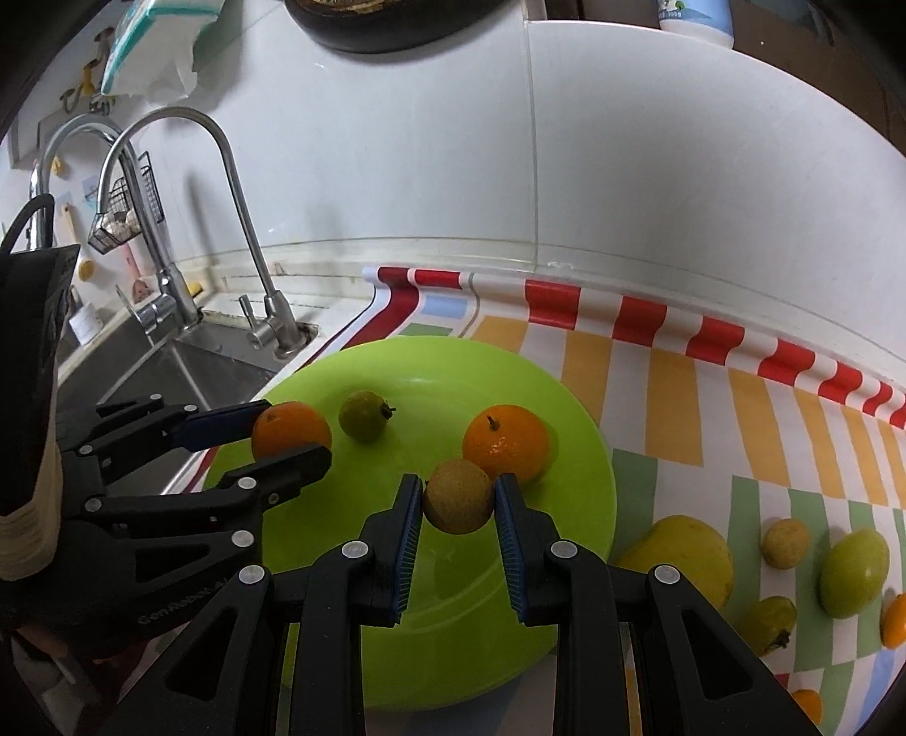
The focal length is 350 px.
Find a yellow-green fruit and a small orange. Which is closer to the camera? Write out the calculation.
Yellow-green fruit: pixel (684, 543), depth ~ 9.5 cm
Small orange: pixel (504, 440), depth ~ 14.9 cm
Comparison: 9.5 < 14.9
Answer: yellow-green fruit
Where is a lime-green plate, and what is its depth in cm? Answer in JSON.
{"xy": [460, 642], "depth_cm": 10.6}
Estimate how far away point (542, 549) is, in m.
0.076
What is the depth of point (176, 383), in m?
0.320
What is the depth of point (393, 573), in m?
0.069
